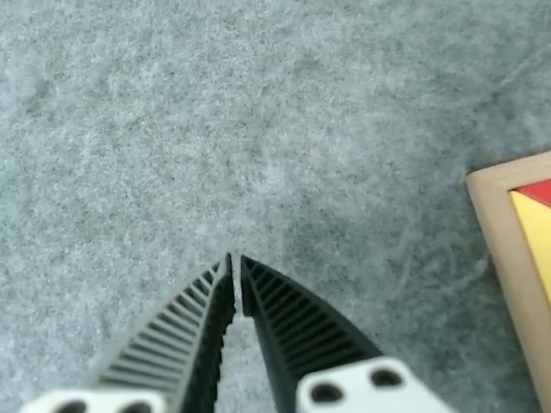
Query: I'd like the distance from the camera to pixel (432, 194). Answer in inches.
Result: 5.7in
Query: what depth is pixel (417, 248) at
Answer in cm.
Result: 14.4cm
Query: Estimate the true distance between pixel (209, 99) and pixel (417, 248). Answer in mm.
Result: 107mm
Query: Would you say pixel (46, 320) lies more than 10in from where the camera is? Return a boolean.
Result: false
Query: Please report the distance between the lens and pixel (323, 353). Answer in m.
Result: 0.083m
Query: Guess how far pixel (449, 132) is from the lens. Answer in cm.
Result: 14.6cm
